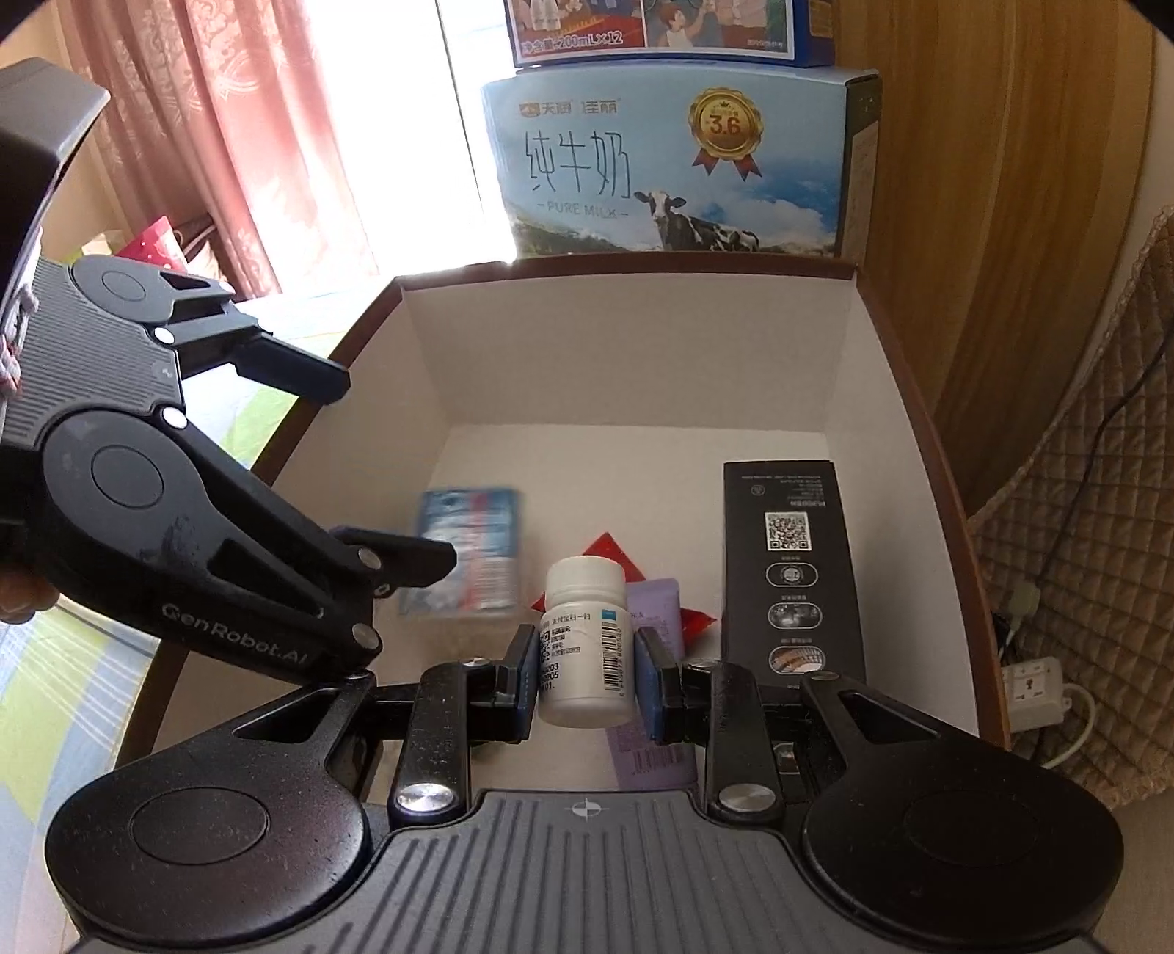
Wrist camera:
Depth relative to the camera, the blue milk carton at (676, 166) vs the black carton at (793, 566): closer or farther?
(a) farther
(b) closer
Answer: a
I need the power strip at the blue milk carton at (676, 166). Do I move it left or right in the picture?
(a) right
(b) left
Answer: b
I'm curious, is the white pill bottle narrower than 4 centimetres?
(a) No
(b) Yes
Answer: b
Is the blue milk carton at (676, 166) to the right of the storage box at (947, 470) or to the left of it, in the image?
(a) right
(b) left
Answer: b
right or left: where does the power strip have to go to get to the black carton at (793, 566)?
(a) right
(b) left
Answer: b
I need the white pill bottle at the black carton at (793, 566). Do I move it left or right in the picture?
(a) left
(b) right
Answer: b
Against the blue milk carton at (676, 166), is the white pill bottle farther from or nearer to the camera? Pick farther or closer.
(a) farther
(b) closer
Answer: b
